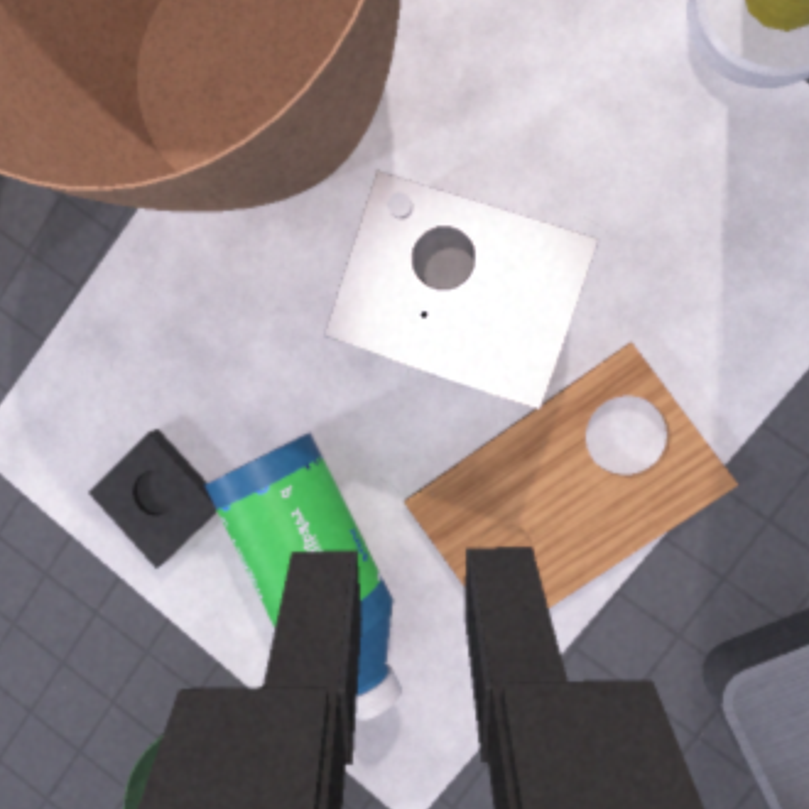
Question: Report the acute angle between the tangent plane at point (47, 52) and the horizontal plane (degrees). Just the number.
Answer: 77

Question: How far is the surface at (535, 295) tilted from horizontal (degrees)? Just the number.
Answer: 0

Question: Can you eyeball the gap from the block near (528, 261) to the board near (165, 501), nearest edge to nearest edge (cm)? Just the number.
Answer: 13.1

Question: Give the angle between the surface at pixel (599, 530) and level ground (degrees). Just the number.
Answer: 0

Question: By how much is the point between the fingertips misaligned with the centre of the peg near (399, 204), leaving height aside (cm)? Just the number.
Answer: 11.4

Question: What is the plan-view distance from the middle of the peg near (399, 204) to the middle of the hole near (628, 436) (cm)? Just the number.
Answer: 16.8

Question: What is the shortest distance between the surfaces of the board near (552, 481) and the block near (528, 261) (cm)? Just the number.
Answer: 0.9

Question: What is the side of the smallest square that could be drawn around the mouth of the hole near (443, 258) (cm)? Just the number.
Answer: 3.2

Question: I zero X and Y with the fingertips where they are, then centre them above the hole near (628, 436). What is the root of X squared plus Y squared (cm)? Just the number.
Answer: 9.6

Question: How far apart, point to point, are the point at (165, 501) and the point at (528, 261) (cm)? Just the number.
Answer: 26.5

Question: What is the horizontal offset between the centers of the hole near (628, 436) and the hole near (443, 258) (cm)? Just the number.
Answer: 13.7

